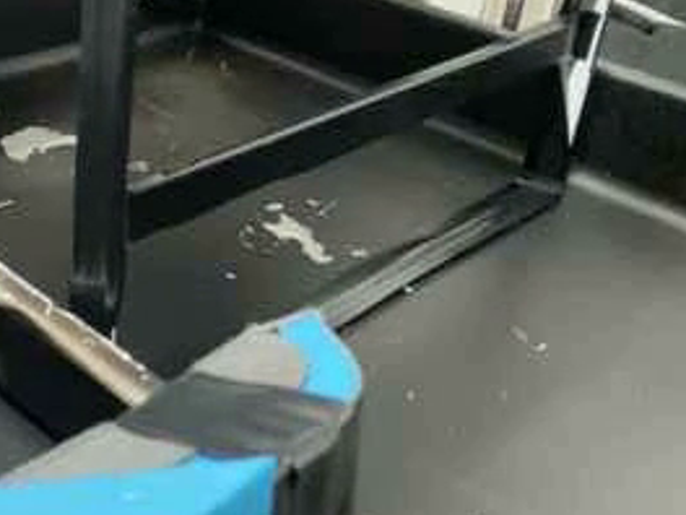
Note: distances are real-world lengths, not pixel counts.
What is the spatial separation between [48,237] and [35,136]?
0.08 meters

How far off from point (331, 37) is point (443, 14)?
0.178ft

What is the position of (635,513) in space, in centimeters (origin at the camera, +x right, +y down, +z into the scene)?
(6.8, 6.1, 29.8)

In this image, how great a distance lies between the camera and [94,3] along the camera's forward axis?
0.756 ft

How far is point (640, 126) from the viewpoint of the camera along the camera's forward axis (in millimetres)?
438

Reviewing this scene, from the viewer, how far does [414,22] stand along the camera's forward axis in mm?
491

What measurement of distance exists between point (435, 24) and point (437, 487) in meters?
0.24

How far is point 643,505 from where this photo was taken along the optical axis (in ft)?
0.99

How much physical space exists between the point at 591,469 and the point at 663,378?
53mm

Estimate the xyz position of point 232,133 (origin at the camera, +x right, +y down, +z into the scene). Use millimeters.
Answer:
(-43, -49, 459)

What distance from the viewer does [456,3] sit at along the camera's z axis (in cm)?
57.5

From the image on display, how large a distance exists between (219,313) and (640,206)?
174mm

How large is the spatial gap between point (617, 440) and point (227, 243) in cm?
13.5

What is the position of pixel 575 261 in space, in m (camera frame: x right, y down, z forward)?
(0.075, 0.001, 0.403)

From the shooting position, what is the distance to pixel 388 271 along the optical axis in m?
0.38

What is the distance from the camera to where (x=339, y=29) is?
51.3 cm

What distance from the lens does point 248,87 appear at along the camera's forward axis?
503mm

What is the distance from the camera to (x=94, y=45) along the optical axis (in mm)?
234
